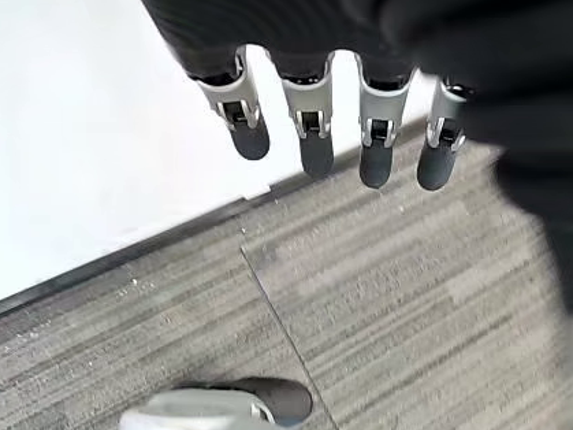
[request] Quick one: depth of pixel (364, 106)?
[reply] 16.1 cm.
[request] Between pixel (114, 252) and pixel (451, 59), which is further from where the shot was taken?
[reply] Pixel (114, 252).
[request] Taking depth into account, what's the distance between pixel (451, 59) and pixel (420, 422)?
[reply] 61.4 cm.
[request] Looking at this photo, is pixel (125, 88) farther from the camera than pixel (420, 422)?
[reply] No.
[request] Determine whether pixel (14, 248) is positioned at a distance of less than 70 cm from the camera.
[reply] Yes.
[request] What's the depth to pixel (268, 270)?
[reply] 60.4 cm.
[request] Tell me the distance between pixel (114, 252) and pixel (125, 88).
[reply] 22.9 cm.
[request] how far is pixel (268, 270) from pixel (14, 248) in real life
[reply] 28.4 cm.
